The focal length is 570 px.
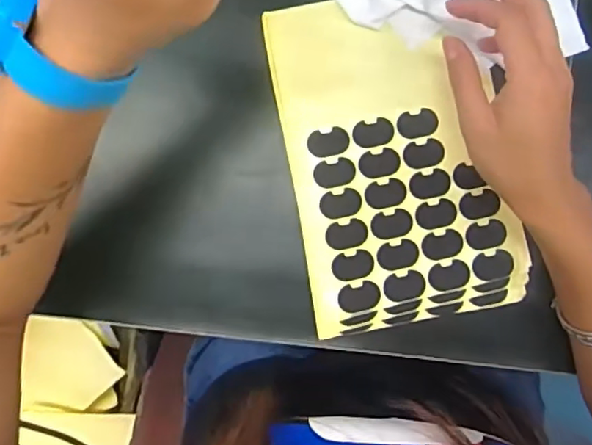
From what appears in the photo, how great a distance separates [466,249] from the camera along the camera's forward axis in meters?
0.393

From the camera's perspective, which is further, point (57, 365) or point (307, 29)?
point (57, 365)

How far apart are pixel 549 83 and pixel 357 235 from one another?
0.557ft

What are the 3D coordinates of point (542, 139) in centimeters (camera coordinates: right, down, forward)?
(13.6, -4.5, 29.3)

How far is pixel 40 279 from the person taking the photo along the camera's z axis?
341mm

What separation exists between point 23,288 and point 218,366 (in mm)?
272

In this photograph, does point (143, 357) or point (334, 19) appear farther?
point (143, 357)

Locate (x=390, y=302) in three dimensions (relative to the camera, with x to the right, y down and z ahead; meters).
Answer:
(0.068, 0.054, 0.399)

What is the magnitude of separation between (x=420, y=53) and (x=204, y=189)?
0.194 m

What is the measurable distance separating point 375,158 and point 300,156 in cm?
5.2

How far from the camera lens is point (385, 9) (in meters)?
0.379

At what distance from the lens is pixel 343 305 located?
40.1 cm

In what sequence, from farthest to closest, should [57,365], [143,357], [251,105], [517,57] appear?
[57,365] → [143,357] → [251,105] → [517,57]

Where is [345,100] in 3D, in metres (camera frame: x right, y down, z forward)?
(0.036, -0.086, 0.396)

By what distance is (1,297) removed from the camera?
0.322 meters

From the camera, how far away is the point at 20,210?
291 millimetres

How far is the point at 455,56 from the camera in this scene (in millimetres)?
321

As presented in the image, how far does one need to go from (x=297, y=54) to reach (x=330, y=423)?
0.780 feet

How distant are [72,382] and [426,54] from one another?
0.609m

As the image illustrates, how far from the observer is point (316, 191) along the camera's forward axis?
0.403 meters

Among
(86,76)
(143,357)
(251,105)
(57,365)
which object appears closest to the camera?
(86,76)

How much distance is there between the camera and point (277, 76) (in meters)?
0.400

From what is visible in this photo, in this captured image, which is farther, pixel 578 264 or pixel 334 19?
pixel 334 19
